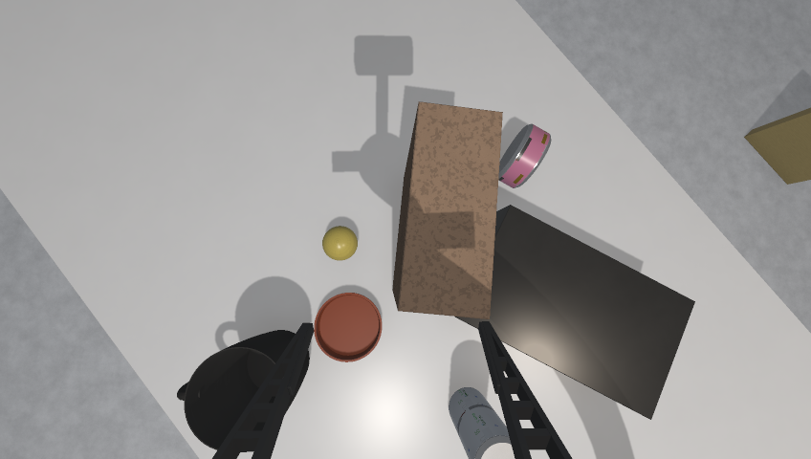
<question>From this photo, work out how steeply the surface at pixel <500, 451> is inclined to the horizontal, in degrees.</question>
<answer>0</answer>
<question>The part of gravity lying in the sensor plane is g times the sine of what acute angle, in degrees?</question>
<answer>8</answer>
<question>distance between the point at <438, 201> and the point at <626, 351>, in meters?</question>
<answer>0.307</answer>
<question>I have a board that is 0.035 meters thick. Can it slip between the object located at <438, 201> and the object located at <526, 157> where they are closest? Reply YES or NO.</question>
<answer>YES</answer>
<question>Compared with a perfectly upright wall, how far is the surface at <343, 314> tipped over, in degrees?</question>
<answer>90</answer>
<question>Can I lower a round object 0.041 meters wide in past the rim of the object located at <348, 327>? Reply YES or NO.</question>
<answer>YES</answer>
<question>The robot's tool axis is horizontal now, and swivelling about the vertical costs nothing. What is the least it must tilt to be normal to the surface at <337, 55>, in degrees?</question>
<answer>90</answer>
